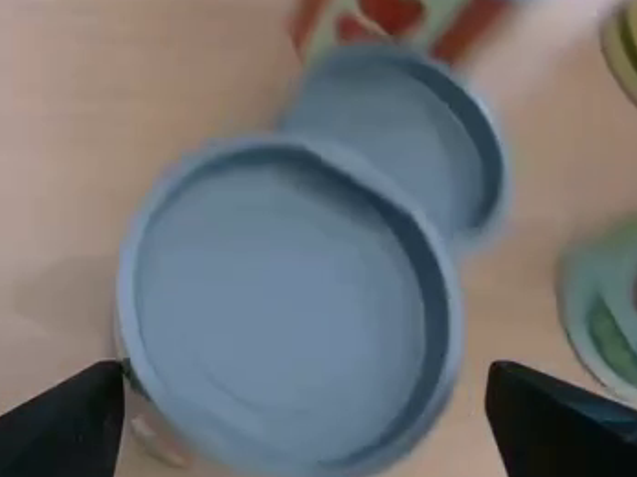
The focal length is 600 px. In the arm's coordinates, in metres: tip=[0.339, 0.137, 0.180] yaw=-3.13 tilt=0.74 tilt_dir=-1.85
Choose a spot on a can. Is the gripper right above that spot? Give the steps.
Can: at (290, 321)
Where the gripper would land: (315, 380)
Offset right in the picture ≈ -0.006 m
Offset up in the picture ≈ 0.009 m
Picture right, in the arm's axes = (cos(yaw), sin(yaw)) = (cos(-3.13), sin(-3.13)) = (-1.000, -0.012)
Picture up, in the arm's axes = (-sin(yaw), cos(yaw)) = (0.012, -1.000)
Move = offset right × picture right + offset up × picture up = -0.006 × (-1.000, -0.012) + 0.009 × (0.012, -1.000) = (0.006, -0.009) m
Target = tip + move = (0.339, 0.137) + (0.006, -0.009) = (0.345, 0.128) m
Distance to move = √(0.006² + (-0.009)²) = 0.011 m
Lined up (within 0.02 m)? 0.011 < 0.02, so yes
